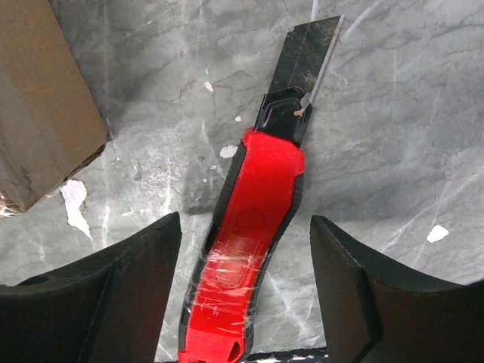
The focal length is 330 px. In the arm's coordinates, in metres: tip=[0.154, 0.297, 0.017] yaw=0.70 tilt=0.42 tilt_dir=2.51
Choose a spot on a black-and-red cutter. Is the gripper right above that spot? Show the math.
Black-and-red cutter: at (260, 197)
Spot straight below the gripper: (245, 221)
Gap right in the picture ~ 0.008 m
Gap up in the picture ~ 0.018 m
Picture right, in the arm's axes = (cos(yaw), sin(yaw)) = (cos(0.70), sin(0.70)) = (0.765, 0.644)
Picture up, in the arm's axes = (-sin(yaw), cos(yaw)) = (-0.644, 0.765)
Move = gap right * picture right + gap up * picture up = 0.008 * (0.765, 0.644) + 0.018 * (-0.644, 0.765) = (-0.005, 0.019) m
Target = tip + move = (0.154, 0.297) + (-0.005, 0.019) = (0.149, 0.316) m
Distance to move = sqrt((-0.005)**2 + 0.019**2) = 0.01965 m
Lined up (within 0.02 m)? 0.01965 < 0.02, so yes
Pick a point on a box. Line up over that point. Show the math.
Box: at (20, 126)
Spot straight below the gripper: (245, 221)
Gap right in the picture ~ -0.059 m
Gap up in the picture ~ 0.056 m
Picture right, in the arm's axes = (cos(yaw), sin(yaw)) = (cos(0.70), sin(0.70)) = (0.765, 0.644)
Picture up, in the arm's axes = (-sin(yaw), cos(yaw)) = (-0.644, 0.765)
Move = gap right * picture right + gap up * picture up = -0.059 * (0.765, 0.644) + 0.056 * (-0.644, 0.765) = (-0.081, 0.005) m
Target = tip + move = (0.154, 0.297) + (-0.081, 0.005) = (0.073, 0.302) m
Distance to move = sqrt((-0.081)**2 + 0.005**2) = 0.081 m
Lined up to begin with (within 0.02 m)? 0.081 >= 0.02, so no
